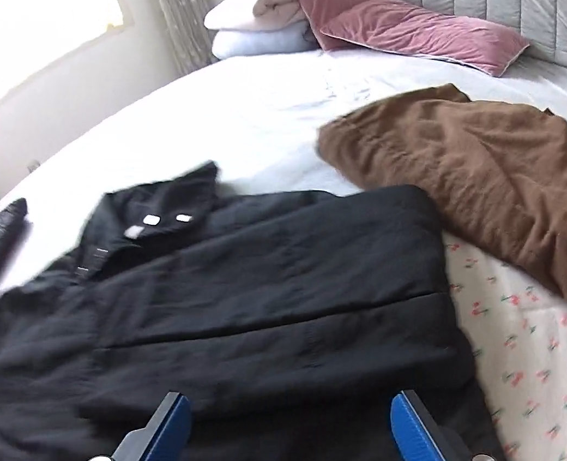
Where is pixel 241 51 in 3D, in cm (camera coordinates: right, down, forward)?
(-19.0, -82.9, 137.6)

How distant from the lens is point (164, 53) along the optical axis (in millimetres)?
2090

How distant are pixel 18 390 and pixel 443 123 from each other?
2.163ft

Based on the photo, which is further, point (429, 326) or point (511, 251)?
point (511, 251)

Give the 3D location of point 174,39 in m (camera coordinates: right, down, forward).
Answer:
(-0.735, -1.361, 1.983)

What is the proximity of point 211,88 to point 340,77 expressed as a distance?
1.470 ft

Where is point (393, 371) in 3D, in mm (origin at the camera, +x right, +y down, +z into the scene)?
(70, 86, 190)

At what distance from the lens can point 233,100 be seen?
864mm

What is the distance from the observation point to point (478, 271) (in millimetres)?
284

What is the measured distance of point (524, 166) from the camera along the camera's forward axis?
342 millimetres

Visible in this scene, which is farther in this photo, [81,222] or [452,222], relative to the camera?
[81,222]

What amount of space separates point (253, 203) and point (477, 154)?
0.897ft

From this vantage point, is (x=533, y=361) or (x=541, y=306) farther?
(x=541, y=306)

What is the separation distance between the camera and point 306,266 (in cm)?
28.0

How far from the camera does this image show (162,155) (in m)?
0.692

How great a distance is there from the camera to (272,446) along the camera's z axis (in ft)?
0.624

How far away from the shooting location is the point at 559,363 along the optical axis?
19.4cm

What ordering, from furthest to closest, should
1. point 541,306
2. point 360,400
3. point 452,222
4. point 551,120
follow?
point 551,120 > point 452,222 > point 541,306 > point 360,400

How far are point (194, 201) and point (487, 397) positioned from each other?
37.7cm

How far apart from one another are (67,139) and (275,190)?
2.064 meters

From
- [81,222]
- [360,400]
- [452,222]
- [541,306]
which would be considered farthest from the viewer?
[81,222]

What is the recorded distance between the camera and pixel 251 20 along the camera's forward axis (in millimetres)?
1131

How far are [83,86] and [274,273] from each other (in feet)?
7.381
